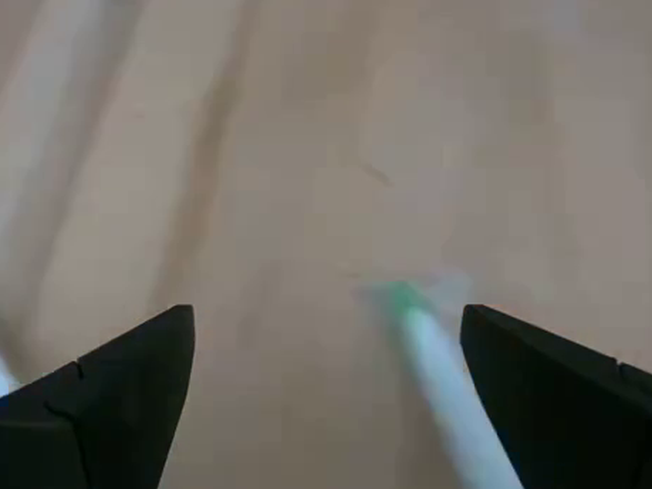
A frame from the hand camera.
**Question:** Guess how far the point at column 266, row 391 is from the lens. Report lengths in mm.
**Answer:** around 130 mm

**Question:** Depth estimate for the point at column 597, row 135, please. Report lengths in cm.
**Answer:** around 15.7 cm

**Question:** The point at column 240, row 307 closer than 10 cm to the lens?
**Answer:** no

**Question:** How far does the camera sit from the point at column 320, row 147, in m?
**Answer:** around 0.156 m

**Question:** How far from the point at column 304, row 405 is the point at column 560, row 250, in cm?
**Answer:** around 8.9 cm

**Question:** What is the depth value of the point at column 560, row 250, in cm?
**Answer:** around 14.4 cm

